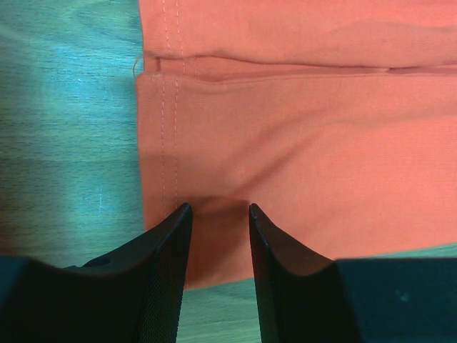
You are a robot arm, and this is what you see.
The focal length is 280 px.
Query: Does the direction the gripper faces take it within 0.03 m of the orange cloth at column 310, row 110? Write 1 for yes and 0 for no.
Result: 0
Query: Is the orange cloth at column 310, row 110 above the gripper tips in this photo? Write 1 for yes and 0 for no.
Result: 1
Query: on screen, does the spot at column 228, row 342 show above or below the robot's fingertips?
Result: below
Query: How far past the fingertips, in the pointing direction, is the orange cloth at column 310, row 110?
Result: 42 mm
